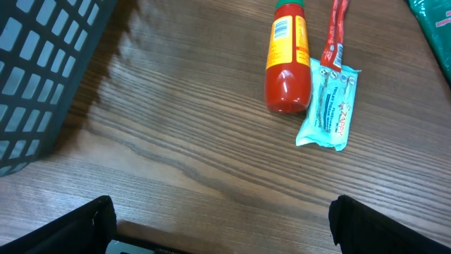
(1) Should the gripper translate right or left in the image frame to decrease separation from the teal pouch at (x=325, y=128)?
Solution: right
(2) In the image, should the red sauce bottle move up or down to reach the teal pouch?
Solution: down
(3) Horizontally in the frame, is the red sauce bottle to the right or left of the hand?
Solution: right
